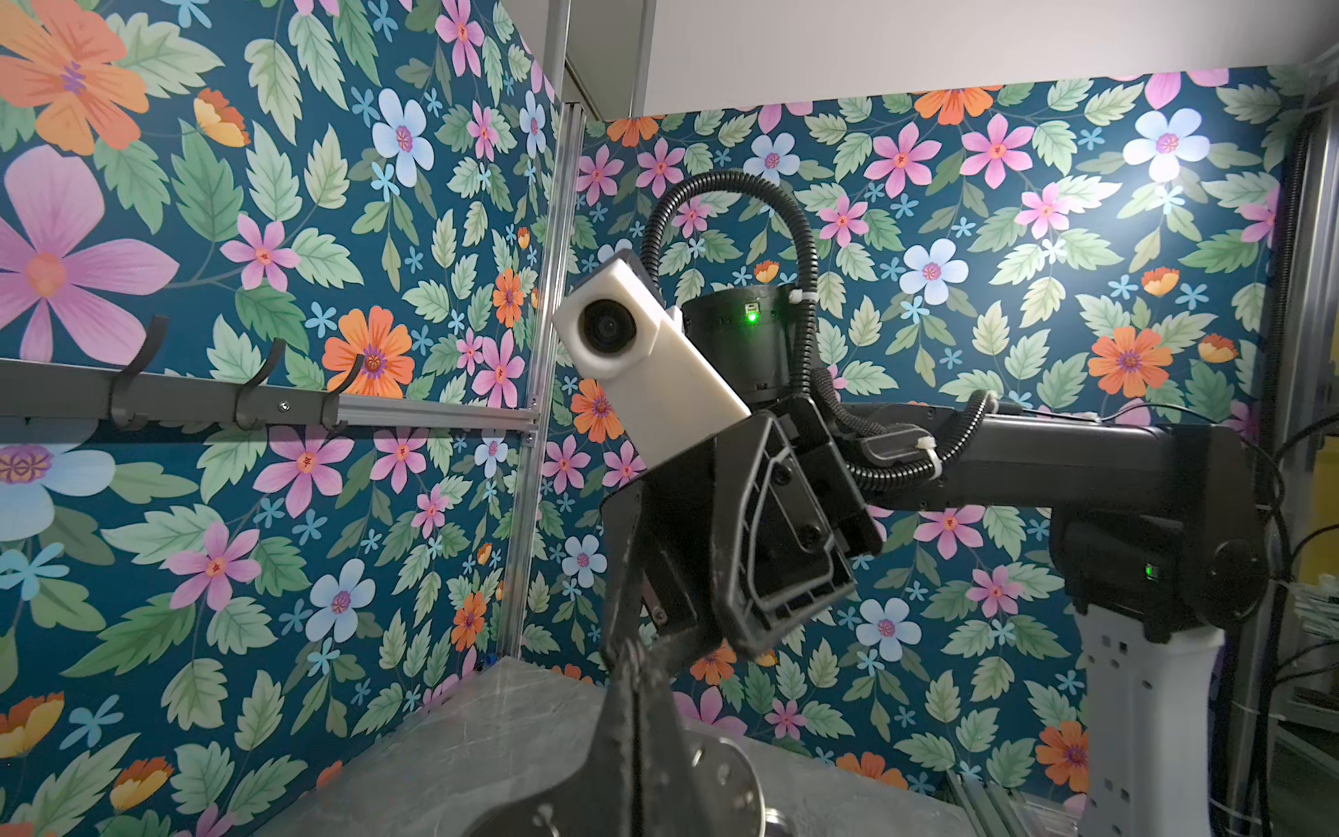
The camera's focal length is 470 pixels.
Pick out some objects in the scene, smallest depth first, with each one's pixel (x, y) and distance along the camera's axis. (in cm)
1. black metal hook: [123, 416]; 31.5 cm
2. black metal hook: [243, 418]; 38.6 cm

